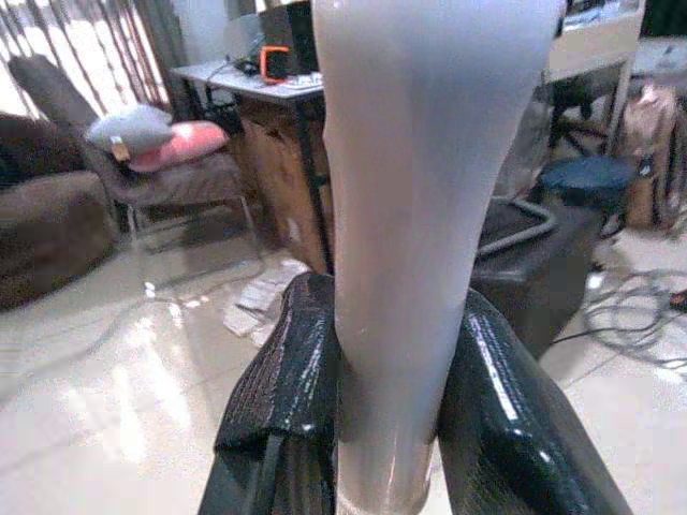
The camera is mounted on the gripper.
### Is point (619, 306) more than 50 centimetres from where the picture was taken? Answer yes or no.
yes

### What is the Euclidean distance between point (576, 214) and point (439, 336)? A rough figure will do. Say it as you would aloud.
one hundred eight centimetres

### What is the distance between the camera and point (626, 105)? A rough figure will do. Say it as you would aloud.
one hundred thirty-three centimetres

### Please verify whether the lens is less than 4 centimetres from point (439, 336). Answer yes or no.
no

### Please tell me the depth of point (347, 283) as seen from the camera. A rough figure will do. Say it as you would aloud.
six centimetres

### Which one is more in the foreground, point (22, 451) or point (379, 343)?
point (379, 343)

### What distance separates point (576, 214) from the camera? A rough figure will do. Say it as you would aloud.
one hundred one centimetres

